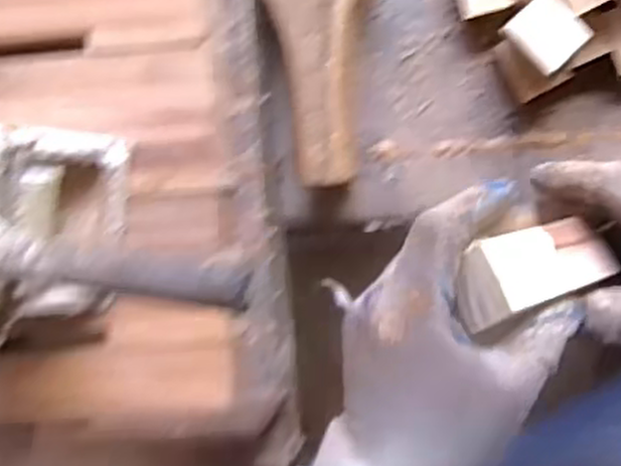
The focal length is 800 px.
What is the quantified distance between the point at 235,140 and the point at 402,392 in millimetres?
265

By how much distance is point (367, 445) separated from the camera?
1.264 feet

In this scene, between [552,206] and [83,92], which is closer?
[552,206]

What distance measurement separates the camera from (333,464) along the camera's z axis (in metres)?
0.397

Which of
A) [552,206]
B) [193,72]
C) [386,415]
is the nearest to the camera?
[386,415]

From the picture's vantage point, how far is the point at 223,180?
0.558 m

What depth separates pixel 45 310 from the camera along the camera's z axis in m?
0.528

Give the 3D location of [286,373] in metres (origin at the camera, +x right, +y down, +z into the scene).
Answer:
(-0.015, 0.100, 0.612)

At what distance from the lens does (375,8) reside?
23.44 inches

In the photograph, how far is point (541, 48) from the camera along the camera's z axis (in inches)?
20.36

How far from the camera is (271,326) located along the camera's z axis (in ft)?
1.945

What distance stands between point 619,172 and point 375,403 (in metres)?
0.166

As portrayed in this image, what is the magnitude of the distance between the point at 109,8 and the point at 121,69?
4.5cm

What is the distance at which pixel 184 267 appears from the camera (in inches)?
15.92

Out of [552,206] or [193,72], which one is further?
[193,72]

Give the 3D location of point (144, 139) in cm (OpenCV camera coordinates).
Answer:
(-10.9, -6.4, 54.9)

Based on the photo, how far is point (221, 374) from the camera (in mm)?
570

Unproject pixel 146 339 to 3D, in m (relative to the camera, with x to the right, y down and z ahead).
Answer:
(-0.107, 0.068, 0.568)

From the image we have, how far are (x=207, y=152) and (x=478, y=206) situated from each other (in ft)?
0.761

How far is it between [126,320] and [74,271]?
0.503ft

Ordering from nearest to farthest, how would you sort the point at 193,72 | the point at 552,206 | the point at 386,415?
the point at 386,415 → the point at 552,206 → the point at 193,72
